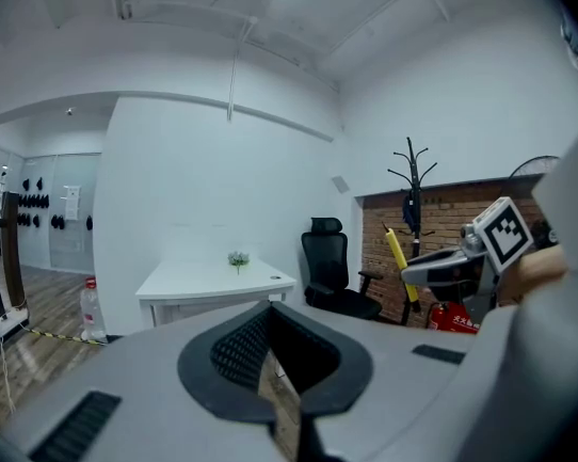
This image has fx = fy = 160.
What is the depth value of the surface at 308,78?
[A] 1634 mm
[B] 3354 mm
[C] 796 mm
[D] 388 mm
[A] 1634 mm
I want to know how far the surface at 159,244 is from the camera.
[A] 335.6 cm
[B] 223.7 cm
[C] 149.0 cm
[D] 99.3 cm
[D] 99.3 cm
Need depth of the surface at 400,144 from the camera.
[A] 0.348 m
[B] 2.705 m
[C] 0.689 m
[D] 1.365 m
[D] 1.365 m
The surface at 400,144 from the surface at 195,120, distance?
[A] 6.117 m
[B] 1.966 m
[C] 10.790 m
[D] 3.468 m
[B] 1.966 m
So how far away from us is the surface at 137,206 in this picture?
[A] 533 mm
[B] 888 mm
[B] 888 mm
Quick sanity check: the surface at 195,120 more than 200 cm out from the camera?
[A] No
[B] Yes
[A] No
